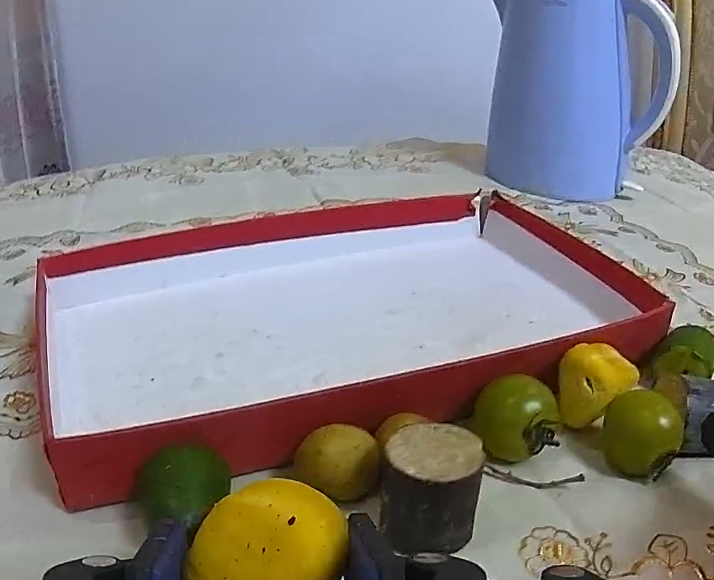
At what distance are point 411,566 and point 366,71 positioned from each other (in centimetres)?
126.5

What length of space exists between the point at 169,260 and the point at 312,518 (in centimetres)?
27.0

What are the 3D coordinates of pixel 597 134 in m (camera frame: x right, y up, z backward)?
(0.245, 0.161, -0.595)

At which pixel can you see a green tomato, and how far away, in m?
[515, 416], 0.235 m

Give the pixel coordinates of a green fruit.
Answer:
(183,482)

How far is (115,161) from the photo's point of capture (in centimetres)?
134.1

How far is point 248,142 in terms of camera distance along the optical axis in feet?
4.38

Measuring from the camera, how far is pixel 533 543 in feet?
0.66

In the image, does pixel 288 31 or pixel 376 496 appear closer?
pixel 376 496

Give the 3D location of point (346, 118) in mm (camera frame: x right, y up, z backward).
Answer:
(-16, 366, -1307)

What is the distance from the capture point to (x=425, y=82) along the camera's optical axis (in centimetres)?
126.0

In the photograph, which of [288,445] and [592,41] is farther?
[592,41]

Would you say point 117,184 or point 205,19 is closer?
point 117,184

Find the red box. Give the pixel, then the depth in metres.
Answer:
(270, 423), 0.219 metres

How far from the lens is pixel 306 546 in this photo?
0.12 metres

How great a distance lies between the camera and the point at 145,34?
1230 mm

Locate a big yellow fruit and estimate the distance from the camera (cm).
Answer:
(267, 566), 12.1 cm

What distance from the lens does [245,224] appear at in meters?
0.39

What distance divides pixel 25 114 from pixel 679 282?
1.31 meters

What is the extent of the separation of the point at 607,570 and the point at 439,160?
0.58 metres

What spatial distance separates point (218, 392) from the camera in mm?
275

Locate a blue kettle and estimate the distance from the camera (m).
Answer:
(564, 91), 0.580 m
